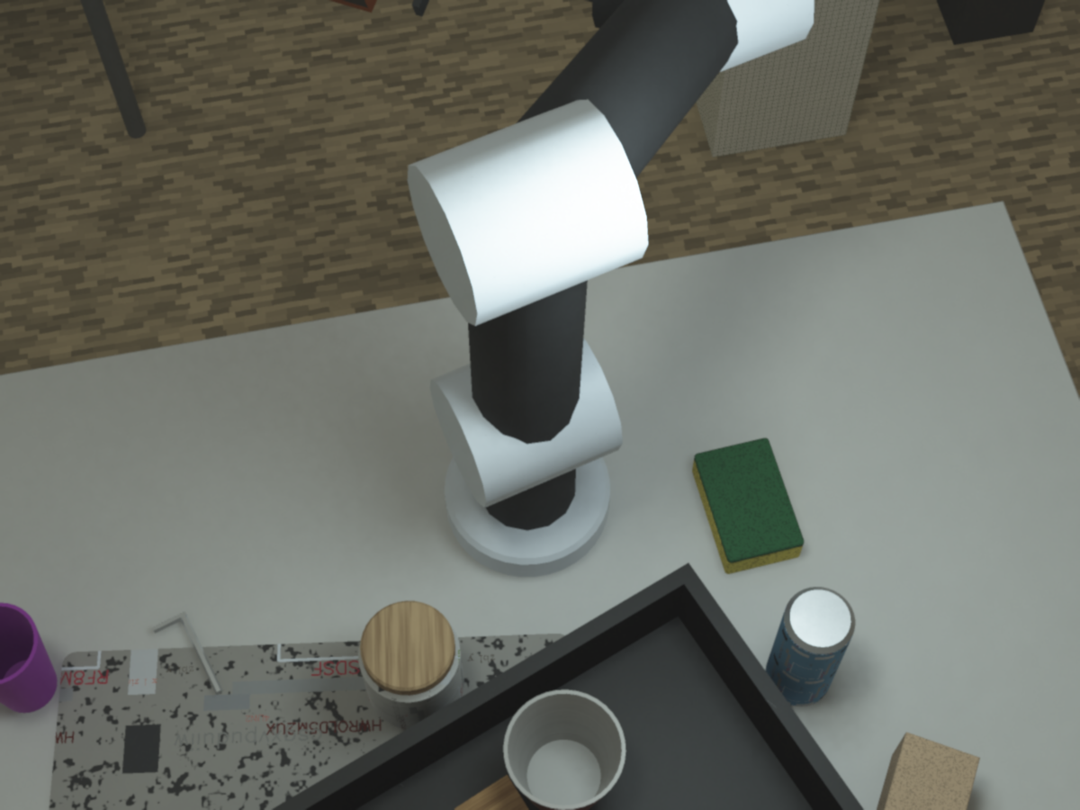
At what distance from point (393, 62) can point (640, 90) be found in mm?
1622

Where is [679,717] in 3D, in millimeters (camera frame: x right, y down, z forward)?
(112, 250, 1392)

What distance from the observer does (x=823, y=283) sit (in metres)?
1.582

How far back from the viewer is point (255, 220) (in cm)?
253.7

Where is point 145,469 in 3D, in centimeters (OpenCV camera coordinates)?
(-33.9, 5.5, 149.9)

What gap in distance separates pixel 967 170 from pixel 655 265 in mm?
1132

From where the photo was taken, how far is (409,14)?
2710mm

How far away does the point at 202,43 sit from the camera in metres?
2.686

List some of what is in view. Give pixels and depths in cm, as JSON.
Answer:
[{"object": "jar", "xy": [410, 662], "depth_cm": 131.6}, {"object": "cup", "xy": [564, 750], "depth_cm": 137.6}]

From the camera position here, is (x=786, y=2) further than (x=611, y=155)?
Yes

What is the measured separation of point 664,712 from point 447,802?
186 mm

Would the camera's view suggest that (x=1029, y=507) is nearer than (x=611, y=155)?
No

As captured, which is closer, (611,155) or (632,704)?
(611,155)

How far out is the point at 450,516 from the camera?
4.737 feet

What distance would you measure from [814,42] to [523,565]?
3.964ft

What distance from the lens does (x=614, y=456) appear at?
59.17 inches

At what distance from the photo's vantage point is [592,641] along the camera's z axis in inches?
53.28

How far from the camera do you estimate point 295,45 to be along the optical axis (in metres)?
2.684
